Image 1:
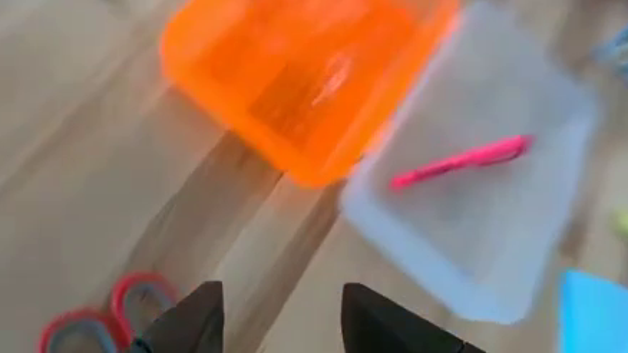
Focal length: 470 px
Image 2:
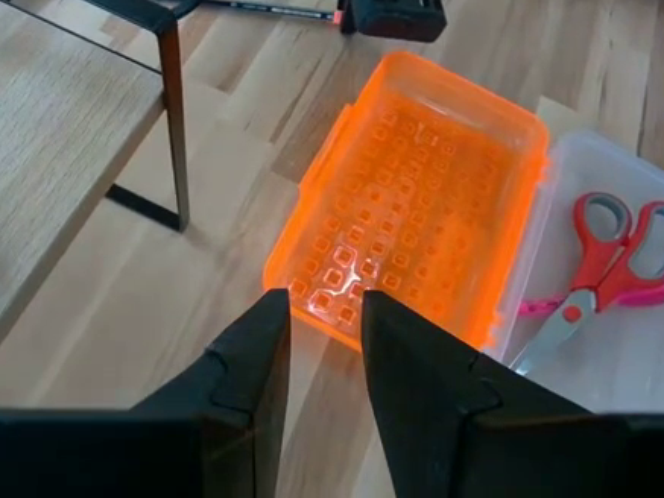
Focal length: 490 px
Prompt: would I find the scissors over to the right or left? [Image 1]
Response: left

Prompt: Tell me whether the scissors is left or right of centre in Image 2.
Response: right

